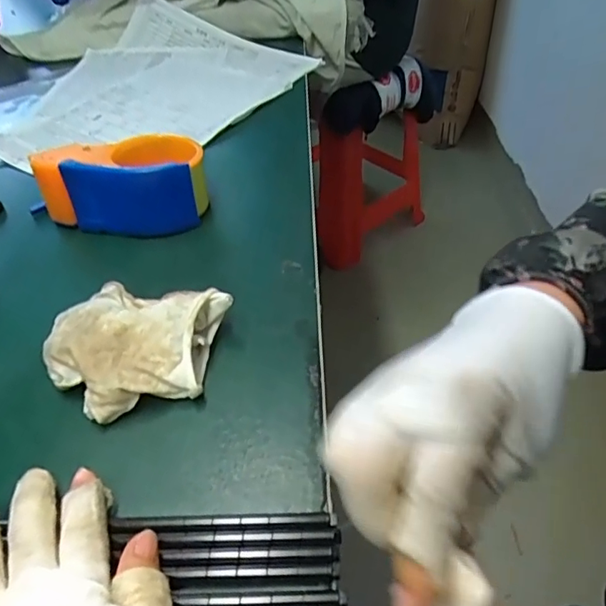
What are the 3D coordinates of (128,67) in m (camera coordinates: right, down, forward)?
(-0.241, -0.325, 0.737)

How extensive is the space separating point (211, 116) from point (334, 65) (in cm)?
29.7

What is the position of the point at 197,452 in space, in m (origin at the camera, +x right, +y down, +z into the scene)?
(-0.059, 0.083, 0.296)

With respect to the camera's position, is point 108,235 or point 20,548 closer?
point 20,548

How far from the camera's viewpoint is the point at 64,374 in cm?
32.3

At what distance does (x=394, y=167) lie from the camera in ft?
5.922

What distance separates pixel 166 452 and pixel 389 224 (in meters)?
1.546

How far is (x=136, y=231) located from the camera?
0.451 metres

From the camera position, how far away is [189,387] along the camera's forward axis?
1.030ft

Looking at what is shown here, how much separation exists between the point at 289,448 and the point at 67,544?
0.380 ft

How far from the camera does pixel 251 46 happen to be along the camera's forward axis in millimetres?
748

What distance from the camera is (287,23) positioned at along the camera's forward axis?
2.530 feet

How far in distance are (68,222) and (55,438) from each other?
0.220 meters

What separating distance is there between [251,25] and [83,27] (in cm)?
24.8

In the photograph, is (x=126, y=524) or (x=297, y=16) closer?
(x=126, y=524)

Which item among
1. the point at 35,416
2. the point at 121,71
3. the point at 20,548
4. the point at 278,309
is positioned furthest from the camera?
the point at 121,71

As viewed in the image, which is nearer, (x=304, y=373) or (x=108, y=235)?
(x=304, y=373)

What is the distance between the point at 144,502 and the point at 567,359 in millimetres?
214

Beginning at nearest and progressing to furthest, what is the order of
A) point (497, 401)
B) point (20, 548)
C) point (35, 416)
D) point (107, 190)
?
point (497, 401) → point (20, 548) → point (35, 416) → point (107, 190)

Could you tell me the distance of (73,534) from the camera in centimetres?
24.2

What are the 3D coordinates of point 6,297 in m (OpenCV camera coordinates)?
(-0.232, -0.004, 0.417)

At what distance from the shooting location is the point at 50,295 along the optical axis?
0.412m

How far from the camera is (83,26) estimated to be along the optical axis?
78.9 cm
